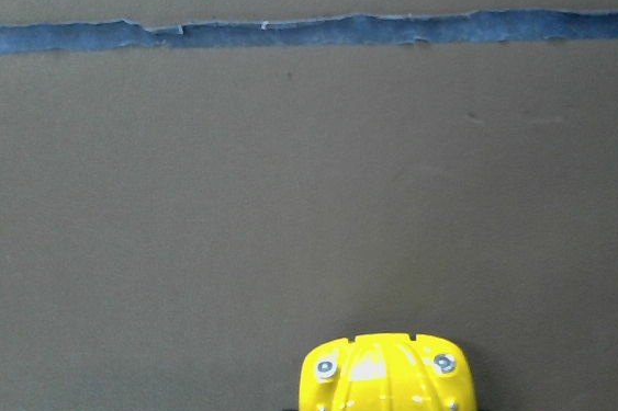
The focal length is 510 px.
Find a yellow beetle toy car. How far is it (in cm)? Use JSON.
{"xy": [371, 378], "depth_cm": 12.5}
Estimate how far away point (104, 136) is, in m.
0.162
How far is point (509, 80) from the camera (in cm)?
15.6
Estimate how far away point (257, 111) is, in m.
0.160
